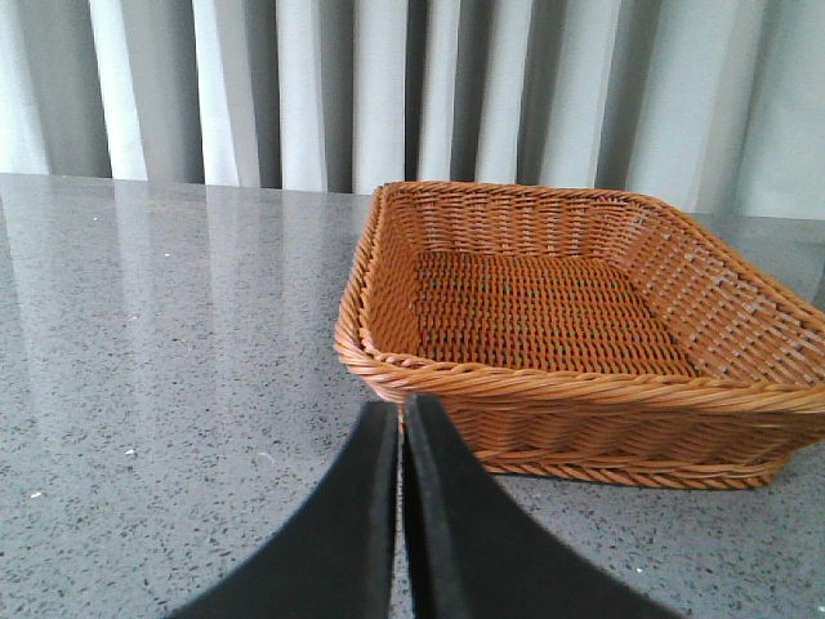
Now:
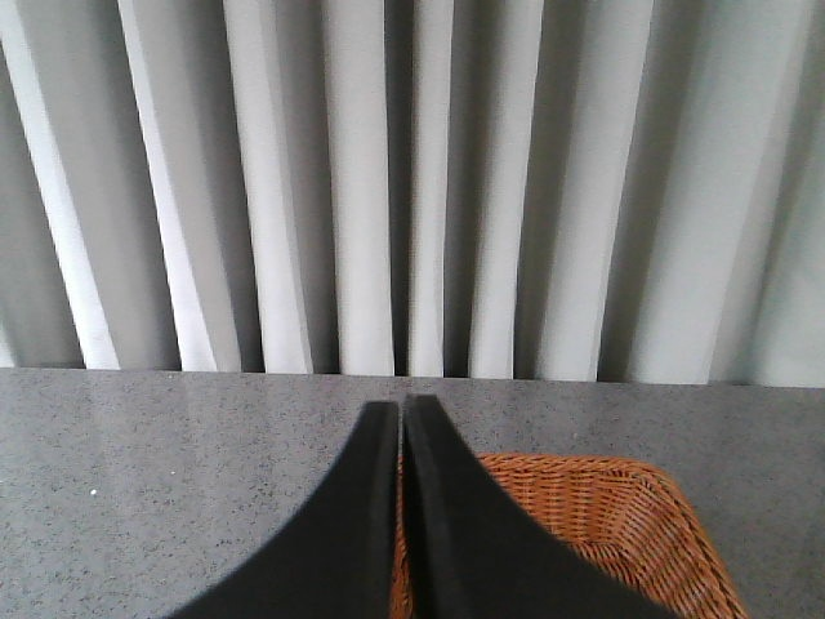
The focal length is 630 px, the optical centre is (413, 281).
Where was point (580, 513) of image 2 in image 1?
[575, 236]
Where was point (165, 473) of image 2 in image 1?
[193, 227]
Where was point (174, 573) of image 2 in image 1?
[204, 267]
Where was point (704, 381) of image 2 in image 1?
[692, 207]
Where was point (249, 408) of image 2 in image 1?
[269, 203]
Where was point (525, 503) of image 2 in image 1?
[525, 224]
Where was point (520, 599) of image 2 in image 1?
on the gripper
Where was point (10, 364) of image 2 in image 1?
[45, 172]
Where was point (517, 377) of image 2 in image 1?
hidden
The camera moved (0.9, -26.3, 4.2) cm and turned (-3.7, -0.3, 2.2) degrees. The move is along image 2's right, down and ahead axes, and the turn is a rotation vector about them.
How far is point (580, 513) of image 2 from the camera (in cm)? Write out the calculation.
Same point in image 1: (575, 236)
Lens distortion: small
Corrected for the turn = (575, 236) rotated by (3.7, 0.3, -2.2) degrees = (577, 188)
Disparity in y = 188 - 513 = -325 px
Pixels from centre = 188 - 281 = -93 px
Depth = (focal length × move down - pixels from centre × move ahead) / disparity = (630 × (-26.3) - (-93) × 4.2) / (-325) = (-16569 - (-390.6)) / (-325) = -16178.4 / (-325) = 49.8 cm
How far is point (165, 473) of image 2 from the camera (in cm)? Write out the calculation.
Same point in image 1: (193, 227)
Lens distortion: small
Corrected for the turn = (193, 227) rotated by (3.7, 0.3, -2.2) degrees = (192, 194)
Disparity in y = 194 - 473 = -279 px
Pixels from centre = 194 - 281 = -87 px
Depth = (focal length × move down - pixels from centre × move ahead) / disparity = (630 × (-26.3) - (-87) × 4.2) / (-279) = (-16569 - (-365.4)) / (-279) = -16203.6 / (-279) = 58.1 cm
